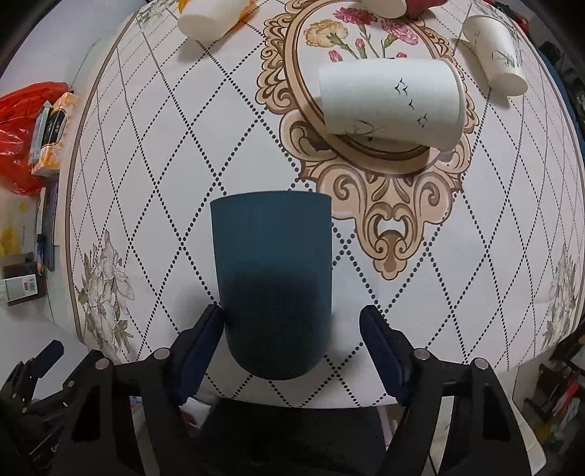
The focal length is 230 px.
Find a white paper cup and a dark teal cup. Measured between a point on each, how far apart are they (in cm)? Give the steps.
White paper cup: at (405, 100), depth ≈ 9.3 cm
Dark teal cup: at (271, 238), depth ≈ 9.6 cm
Gap across the image ≈ 10.6 cm
Depth gap = 9.6 − 9.3 = 0.3 cm
Straight-line distance = √(gap across the image² + depth gap²) = √(10.6² + 0.3²) = 10.6 cm
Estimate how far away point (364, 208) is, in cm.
15.7
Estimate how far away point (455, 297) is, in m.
0.150
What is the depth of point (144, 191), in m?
0.181
